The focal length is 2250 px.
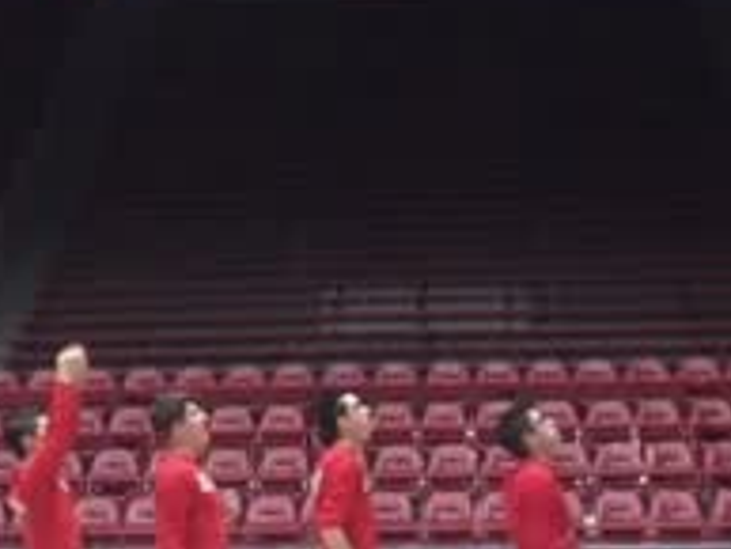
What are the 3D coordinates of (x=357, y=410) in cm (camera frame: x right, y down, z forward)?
(-3, 52, 864)

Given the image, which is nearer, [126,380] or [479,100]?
[126,380]

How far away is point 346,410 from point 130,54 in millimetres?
19032

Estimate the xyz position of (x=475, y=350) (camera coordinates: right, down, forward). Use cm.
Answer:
(96, 67, 1985)

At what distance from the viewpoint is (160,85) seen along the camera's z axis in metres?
26.5

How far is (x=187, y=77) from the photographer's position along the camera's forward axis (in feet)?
87.2

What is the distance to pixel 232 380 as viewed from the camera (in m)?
18.0

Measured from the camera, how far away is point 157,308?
68.4 feet

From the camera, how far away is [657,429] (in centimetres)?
1714

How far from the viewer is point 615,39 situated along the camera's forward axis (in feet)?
88.9

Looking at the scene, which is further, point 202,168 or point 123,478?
point 202,168

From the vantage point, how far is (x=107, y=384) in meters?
18.0

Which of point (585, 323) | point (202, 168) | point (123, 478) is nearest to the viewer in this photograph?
point (123, 478)

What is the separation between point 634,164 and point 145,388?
7876 millimetres

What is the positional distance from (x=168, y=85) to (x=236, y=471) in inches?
423

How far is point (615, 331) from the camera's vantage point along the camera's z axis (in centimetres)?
2004

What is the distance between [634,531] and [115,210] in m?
9.29

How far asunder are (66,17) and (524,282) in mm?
9223

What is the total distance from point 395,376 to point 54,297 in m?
4.38

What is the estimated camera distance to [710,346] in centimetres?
1957

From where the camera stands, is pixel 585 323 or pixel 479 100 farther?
pixel 479 100

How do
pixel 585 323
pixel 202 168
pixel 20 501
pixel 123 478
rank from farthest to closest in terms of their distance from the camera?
pixel 202 168 → pixel 585 323 → pixel 123 478 → pixel 20 501

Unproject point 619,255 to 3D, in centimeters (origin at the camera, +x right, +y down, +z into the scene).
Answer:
(244, -18, 2188)
